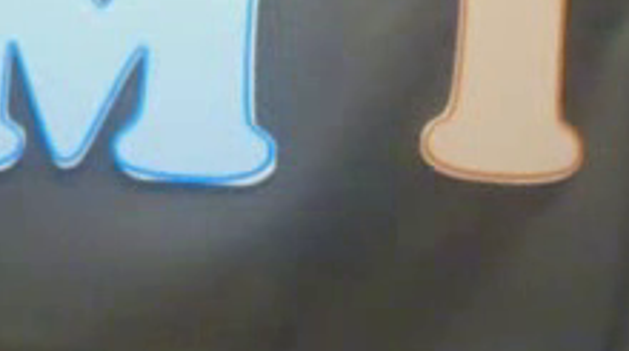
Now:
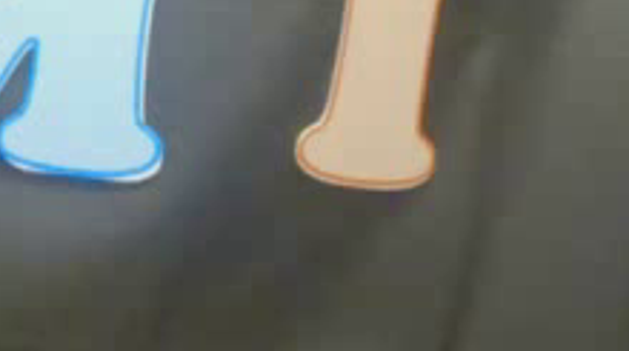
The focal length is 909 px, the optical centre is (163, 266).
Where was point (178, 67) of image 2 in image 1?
[289, 65]
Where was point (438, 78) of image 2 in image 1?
[576, 60]
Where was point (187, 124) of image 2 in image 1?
[302, 123]
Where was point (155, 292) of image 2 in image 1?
[286, 300]
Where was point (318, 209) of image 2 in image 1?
[452, 207]
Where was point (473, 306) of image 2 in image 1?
out of view
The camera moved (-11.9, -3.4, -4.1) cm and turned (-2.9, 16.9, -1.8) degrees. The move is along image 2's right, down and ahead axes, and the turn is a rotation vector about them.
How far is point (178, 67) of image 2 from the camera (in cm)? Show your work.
In image 1: (289, 65)
Lens distortion: too large to triangulate
Estimated depth ~ 80.8 cm
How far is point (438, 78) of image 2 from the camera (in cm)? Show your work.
In image 1: (576, 60)
Lens distortion: too large to triangulate
Estimated depth ~ 83.9 cm
